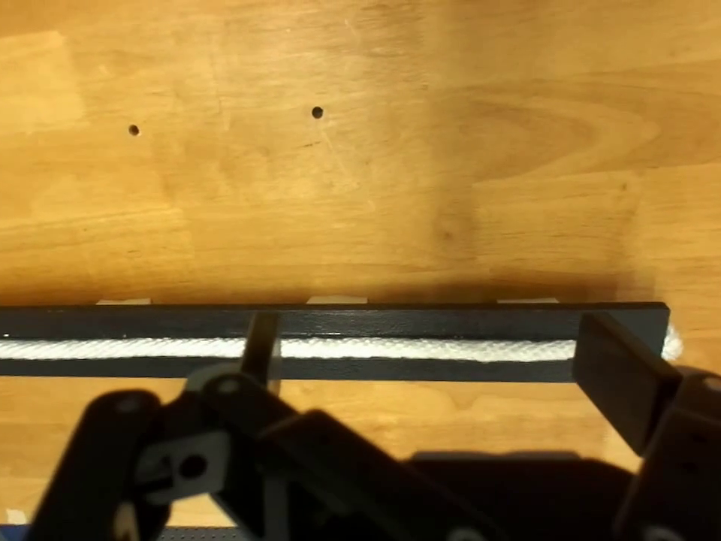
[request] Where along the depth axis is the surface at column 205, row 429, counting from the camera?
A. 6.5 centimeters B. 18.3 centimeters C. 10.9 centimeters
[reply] C
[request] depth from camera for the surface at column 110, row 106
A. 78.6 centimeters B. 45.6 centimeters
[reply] B
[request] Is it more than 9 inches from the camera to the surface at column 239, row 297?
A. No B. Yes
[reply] B
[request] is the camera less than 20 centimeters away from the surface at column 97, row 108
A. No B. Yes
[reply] A
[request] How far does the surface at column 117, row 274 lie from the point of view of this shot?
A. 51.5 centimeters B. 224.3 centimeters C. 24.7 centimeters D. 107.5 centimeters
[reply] A
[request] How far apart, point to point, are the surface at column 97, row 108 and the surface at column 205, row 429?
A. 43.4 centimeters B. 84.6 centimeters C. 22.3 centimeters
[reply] A
